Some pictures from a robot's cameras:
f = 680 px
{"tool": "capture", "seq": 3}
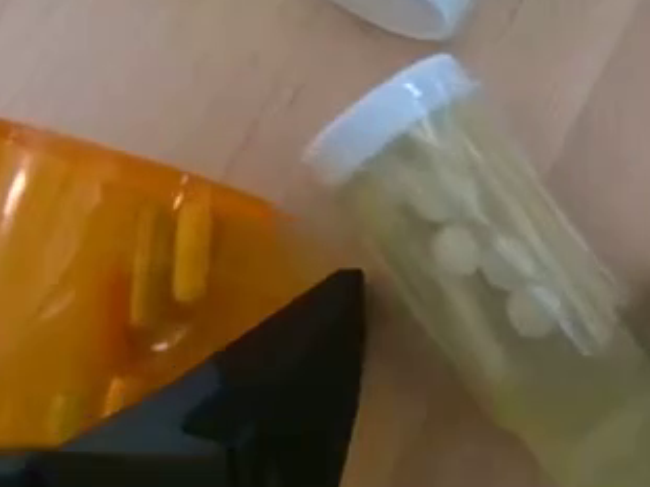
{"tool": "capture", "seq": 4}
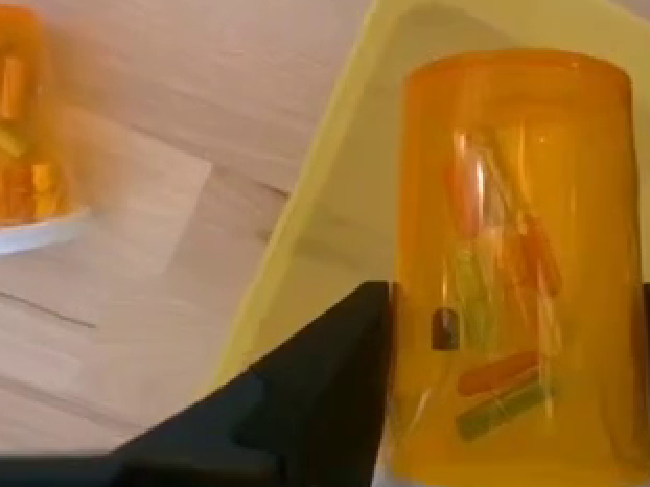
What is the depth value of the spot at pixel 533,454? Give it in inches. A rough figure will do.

3

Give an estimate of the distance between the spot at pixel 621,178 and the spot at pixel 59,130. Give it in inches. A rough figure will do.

8

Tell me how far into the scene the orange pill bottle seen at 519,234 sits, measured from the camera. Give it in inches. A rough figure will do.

3

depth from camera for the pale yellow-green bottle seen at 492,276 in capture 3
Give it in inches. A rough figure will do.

4

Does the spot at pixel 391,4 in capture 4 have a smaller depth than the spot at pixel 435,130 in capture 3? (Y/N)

N

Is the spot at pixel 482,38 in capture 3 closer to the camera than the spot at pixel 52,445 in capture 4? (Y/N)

Y

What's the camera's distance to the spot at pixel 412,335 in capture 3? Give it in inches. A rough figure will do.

4

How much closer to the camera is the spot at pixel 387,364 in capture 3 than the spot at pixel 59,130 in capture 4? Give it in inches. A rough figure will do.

5

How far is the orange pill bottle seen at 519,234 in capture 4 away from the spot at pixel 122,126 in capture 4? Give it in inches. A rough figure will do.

7

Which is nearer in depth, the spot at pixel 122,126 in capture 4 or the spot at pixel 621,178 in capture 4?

spot at pixel 621,178 in capture 4

